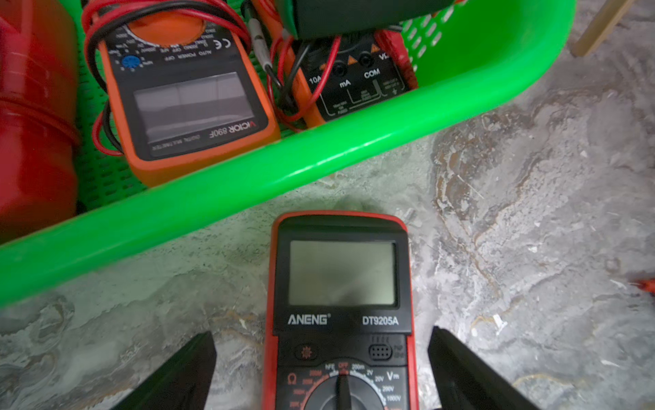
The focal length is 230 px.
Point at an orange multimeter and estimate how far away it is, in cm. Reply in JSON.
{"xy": [192, 108], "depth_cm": 12.1}
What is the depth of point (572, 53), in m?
0.21
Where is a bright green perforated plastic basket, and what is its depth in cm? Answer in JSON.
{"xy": [483, 50], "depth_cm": 11.5}
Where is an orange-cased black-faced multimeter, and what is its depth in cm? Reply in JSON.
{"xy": [339, 356], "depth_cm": 12.1}
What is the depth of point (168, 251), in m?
0.16
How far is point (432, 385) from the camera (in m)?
0.15
